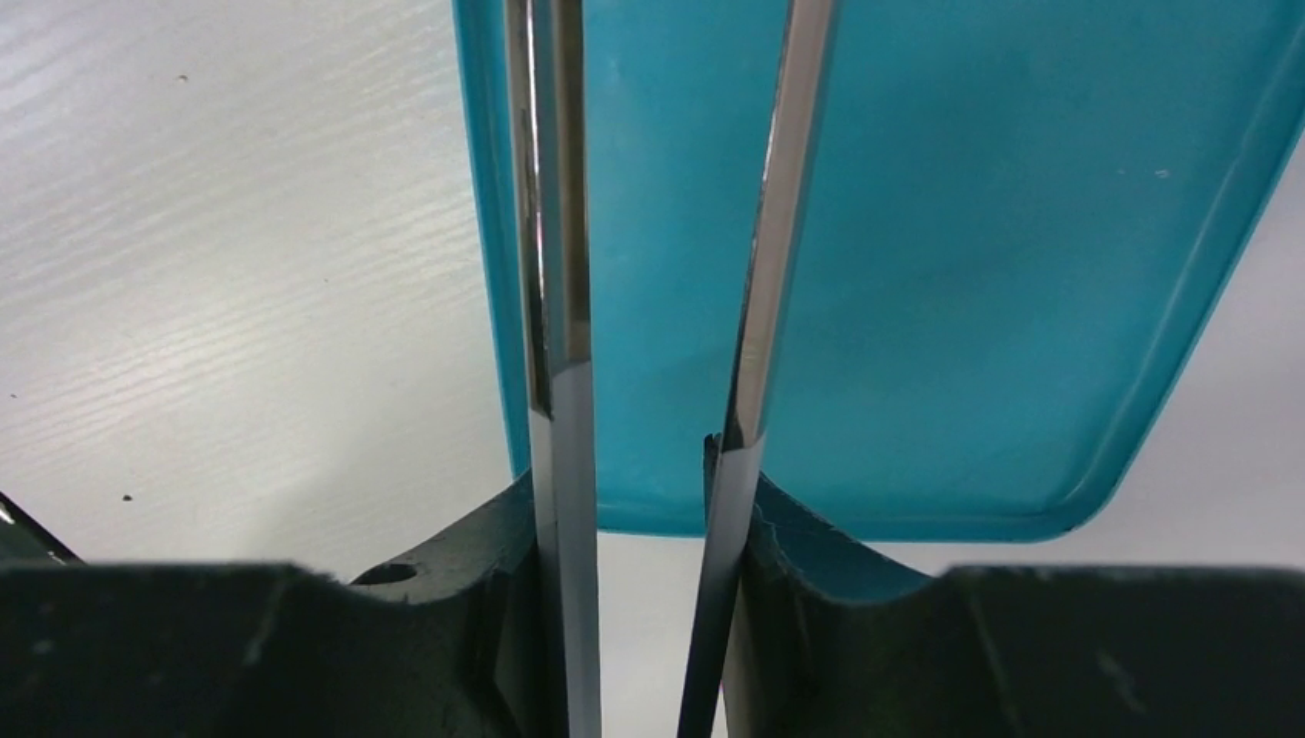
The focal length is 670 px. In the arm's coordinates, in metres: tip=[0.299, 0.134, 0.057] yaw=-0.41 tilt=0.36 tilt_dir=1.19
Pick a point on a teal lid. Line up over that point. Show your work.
Teal lid: at (1058, 137)
Where the gripper would land: (645, 344)
Error right in the picture ≈ 0.099 m
Error up in the picture ≈ 0.058 m
Picture right, in the arm's axes = (cos(yaw), sin(yaw)) = (cos(-0.41), sin(-0.41)) = (0.917, -0.399)
Picture up, in the arm's axes = (-sin(yaw), cos(yaw)) = (0.399, 0.917)
Move = error right * picture right + error up * picture up = 0.099 * (0.917, -0.399) + 0.058 * (0.399, 0.917) = (0.114, 0.014) m
Target = tip + move = (0.299, 0.134) + (0.114, 0.014) = (0.413, 0.148) m
Distance to move = sqrt(0.114^2 + 0.014^2) = 0.115 m
Lined up to begin with (within 0.02 m)? 0.115 >= 0.02, so no
